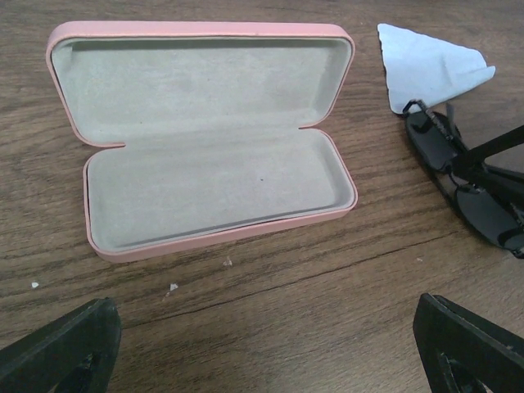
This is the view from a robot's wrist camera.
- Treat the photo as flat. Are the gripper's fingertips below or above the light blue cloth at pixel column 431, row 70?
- Below
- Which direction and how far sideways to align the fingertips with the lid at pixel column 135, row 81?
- 72 millimetres left
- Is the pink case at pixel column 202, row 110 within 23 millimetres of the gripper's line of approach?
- No
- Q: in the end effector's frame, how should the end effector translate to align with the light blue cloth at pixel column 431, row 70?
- 174 millimetres right / 54 millimetres up
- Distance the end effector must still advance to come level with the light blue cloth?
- 288 millimetres
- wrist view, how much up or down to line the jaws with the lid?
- 57 millimetres up
